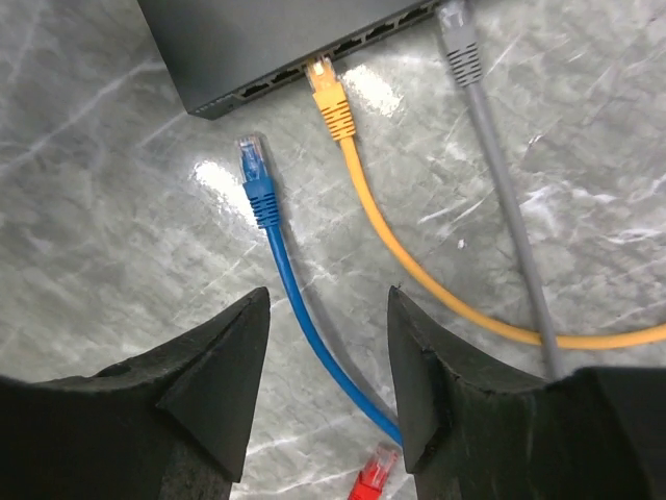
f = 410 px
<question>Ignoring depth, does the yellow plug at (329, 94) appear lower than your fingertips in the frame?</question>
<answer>No.</answer>
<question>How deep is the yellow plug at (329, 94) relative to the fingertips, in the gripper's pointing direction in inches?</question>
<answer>Close to 3.1 inches.</answer>
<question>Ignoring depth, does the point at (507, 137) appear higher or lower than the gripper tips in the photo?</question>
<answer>The point at (507, 137) is higher in the photo.</answer>
